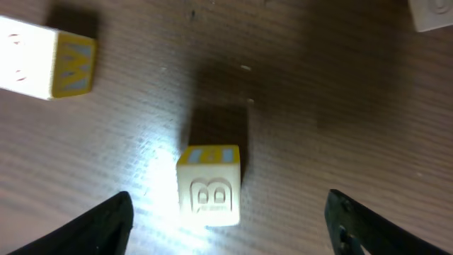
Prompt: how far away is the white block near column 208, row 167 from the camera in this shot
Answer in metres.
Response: 0.103

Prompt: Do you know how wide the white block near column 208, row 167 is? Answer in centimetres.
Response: 2.8

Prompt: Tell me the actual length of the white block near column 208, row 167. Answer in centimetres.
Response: 4.0

